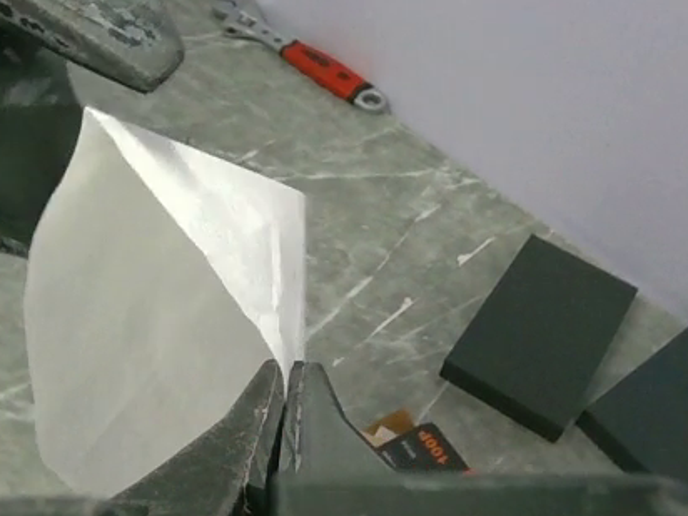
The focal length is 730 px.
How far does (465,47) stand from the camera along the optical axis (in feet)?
2.17

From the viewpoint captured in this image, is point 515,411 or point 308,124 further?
point 308,124

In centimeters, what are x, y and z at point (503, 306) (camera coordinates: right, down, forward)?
(12.8, 3.9, 58.8)

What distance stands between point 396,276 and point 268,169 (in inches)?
6.67

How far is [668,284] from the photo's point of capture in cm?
62.2

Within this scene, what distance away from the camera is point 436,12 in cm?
66.6

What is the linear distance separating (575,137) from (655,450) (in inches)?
10.29

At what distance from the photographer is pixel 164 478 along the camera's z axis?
84 mm

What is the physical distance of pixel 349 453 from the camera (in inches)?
3.65

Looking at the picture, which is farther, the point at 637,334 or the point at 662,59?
the point at 637,334

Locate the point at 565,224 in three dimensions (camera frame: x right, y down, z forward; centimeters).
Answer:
(20.2, -3.0, 67.0)

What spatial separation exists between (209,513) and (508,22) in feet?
2.00

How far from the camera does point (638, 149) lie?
58.2 cm

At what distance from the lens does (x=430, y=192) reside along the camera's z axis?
695 mm

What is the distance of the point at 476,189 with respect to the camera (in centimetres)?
70.3

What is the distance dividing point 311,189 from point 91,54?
56.3 cm

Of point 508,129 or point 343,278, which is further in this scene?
point 508,129

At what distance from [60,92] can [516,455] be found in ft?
1.43

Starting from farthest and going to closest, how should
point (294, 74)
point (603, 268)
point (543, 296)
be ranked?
point (294, 74) → point (603, 268) → point (543, 296)

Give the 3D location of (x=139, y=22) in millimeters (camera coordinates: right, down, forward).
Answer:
(-36, -41, 126)

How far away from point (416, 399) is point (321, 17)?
1.440 ft

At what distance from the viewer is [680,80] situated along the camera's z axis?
1.749ft

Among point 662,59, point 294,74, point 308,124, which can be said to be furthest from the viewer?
point 294,74
